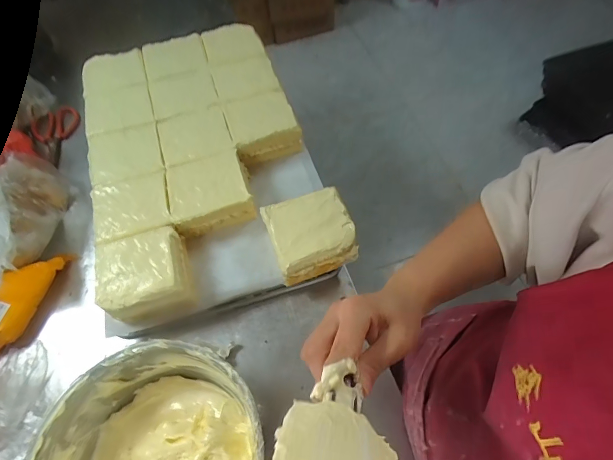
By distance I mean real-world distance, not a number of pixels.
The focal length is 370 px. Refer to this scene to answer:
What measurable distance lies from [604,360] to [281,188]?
55.5 centimetres

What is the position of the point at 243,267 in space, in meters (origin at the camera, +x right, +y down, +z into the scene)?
(-0.102, 0.060, 0.603)

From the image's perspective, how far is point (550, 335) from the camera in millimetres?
266

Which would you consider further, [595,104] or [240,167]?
[595,104]

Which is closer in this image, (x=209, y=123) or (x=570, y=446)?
(x=570, y=446)

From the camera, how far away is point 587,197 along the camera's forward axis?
0.27 m

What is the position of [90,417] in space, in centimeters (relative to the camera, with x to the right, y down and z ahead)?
(-28.2, 24.5, 48.9)

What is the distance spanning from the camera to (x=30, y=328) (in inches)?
23.87

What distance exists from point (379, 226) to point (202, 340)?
113.1 cm

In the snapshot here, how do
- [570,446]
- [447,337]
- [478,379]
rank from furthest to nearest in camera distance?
[447,337], [478,379], [570,446]

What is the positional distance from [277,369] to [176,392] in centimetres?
14.6

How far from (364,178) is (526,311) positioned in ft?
4.46

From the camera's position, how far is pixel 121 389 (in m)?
0.51

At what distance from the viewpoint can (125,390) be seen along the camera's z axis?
0.52 m

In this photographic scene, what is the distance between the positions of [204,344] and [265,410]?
136mm

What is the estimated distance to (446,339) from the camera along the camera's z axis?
48.1cm

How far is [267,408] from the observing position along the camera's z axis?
1.861ft

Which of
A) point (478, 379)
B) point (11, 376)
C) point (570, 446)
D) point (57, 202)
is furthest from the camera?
point (57, 202)

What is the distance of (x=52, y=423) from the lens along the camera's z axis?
1.435 feet

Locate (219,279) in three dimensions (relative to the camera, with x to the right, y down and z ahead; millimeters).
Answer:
(-140, 80, 601)

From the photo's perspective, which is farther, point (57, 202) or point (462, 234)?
point (57, 202)

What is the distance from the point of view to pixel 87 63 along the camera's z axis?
2.453ft

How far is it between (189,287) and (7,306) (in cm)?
29.1
